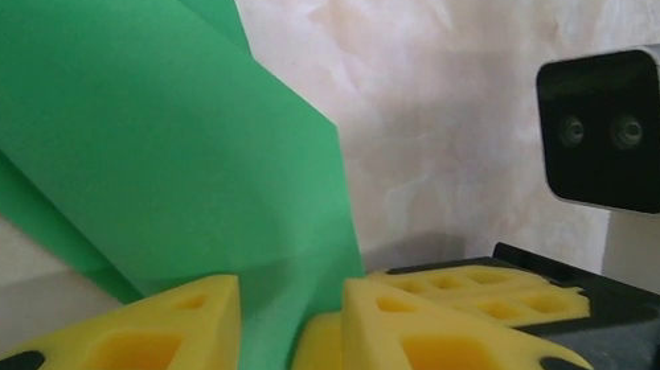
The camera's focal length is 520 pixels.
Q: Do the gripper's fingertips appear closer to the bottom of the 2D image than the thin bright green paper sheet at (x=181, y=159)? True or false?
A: true
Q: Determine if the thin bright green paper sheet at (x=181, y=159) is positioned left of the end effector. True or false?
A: true
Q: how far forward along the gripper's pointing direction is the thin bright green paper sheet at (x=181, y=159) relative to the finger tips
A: roughly 1.2 cm
